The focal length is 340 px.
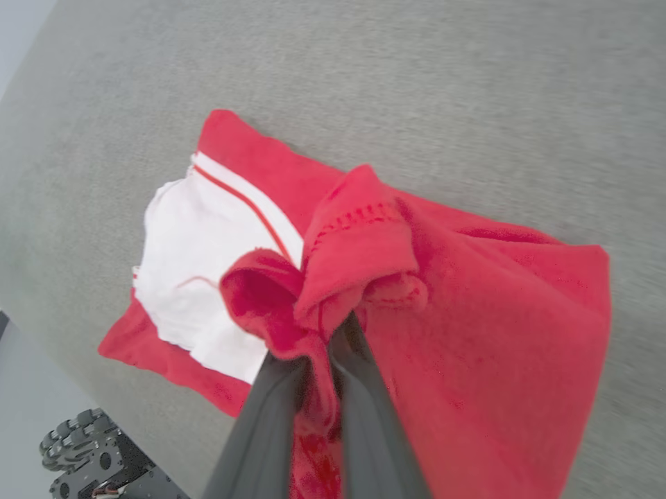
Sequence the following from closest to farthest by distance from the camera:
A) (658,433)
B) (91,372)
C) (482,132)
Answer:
(658,433) → (482,132) → (91,372)

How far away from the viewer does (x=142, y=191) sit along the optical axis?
26.8cm

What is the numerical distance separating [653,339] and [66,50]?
0.579 metres

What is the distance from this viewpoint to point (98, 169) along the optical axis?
29.4cm

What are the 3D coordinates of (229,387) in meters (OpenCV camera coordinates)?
(-0.060, 0.081, 0.197)

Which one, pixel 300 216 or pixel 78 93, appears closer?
pixel 300 216

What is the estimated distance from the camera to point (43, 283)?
305mm

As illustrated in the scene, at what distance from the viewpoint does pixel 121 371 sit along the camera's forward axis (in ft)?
0.827

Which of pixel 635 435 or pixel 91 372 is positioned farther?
pixel 91 372

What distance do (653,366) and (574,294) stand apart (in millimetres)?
47

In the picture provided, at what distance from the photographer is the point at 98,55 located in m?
0.346

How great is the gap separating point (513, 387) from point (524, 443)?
0.024m

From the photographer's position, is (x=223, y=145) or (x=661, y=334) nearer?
(x=661, y=334)

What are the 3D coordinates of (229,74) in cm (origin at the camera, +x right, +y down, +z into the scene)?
(-8.2, -14.0, 26.7)

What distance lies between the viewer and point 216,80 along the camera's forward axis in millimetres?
270

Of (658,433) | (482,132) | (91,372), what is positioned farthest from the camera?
(91,372)

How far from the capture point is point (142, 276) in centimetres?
21.1

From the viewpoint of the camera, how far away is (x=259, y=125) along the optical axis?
0.242 metres

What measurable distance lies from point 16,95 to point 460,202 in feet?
1.763

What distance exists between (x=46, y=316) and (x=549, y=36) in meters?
0.444

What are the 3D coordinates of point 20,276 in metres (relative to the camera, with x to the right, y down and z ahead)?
(-0.318, 0.027, 0.323)

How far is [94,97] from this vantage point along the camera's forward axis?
1.063 ft

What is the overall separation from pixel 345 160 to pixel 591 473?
192 mm
